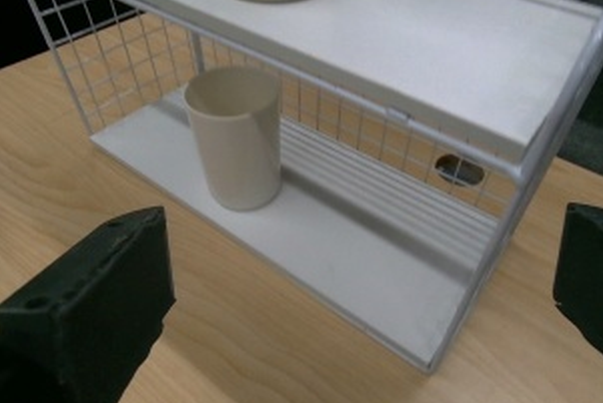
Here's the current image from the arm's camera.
- The cup at column 233, row 93 width (cm)?
- 6.1cm
- Tell me the distance from the viewpoint to the cup at column 233, row 93. (in cm)
- 35.9cm
